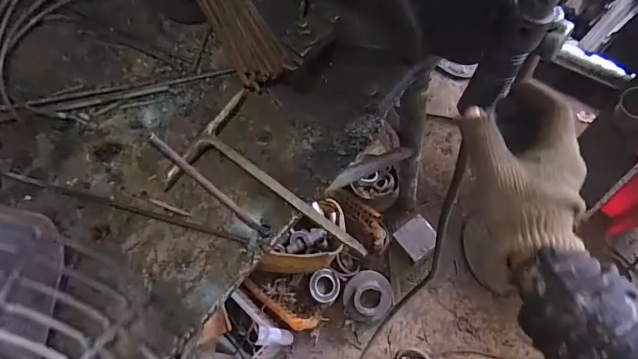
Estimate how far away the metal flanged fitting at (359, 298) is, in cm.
122.5
